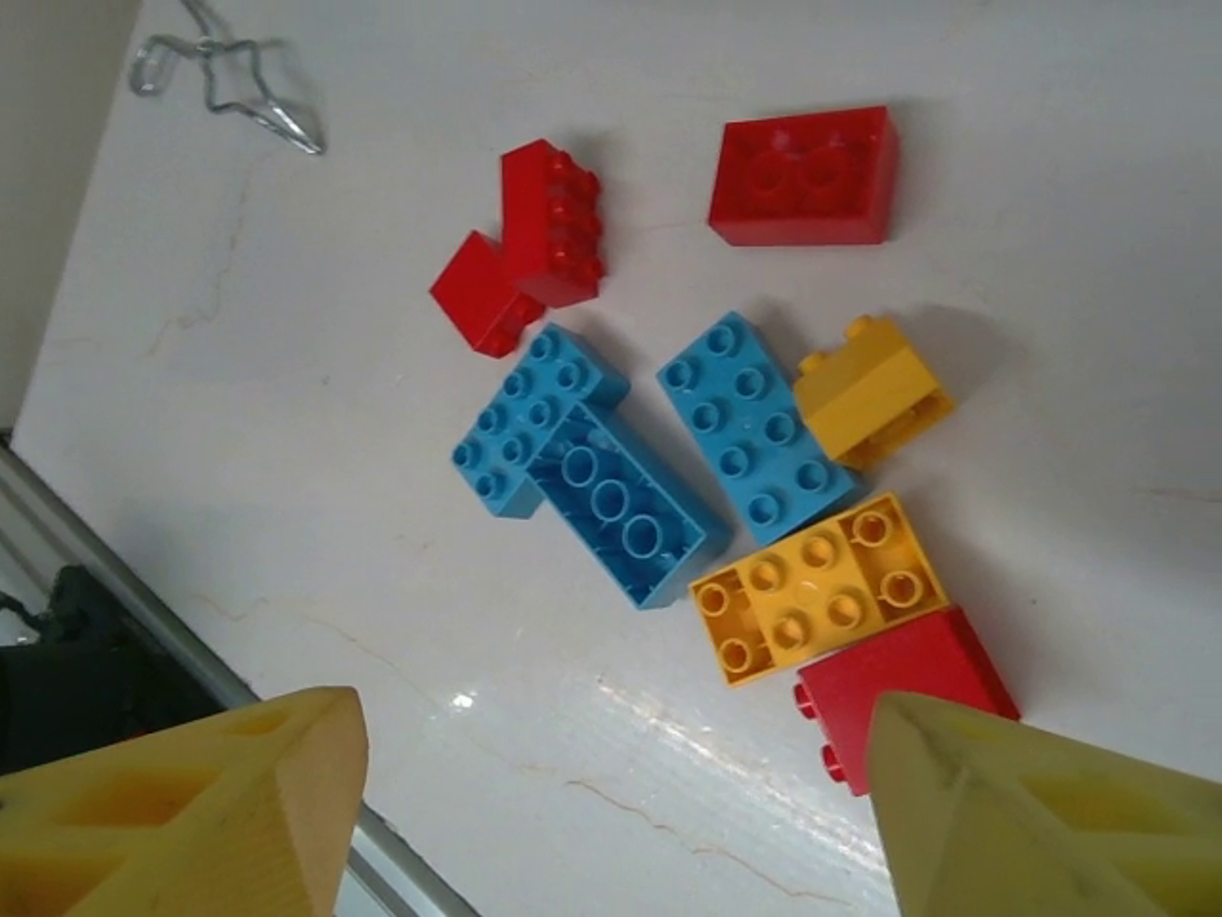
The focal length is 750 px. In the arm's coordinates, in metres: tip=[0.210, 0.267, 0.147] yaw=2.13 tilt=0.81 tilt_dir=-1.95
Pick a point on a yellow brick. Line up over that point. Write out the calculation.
Yellow brick: at (821, 589)
Going straight down, the gripper lands at: (840, 657)
Error right in the image ≈ -0.007 m
Error up in the image ≈ 0.015 m
Image right, in the arm's axes = (cos(yaw), sin(yaw)) = (cos(2.13), sin(2.13)) = (-0.531, 0.848)
Image up, in the arm's axes = (-sin(yaw), cos(yaw)) = (-0.848, -0.531)
Move = error right × image right + error up × image up = -0.007 × (-0.531, 0.848) + 0.015 × (-0.848, -0.531) = (-0.009, -0.014) m
Target = tip + move = (0.210, 0.267) + (-0.009, -0.014) = (0.201, 0.253) m
Distance to move = √((-0.009)² + (-0.014)²) = 0.017 m
Lined up already (within 0.02 m)? 0.017 < 0.02, so yes
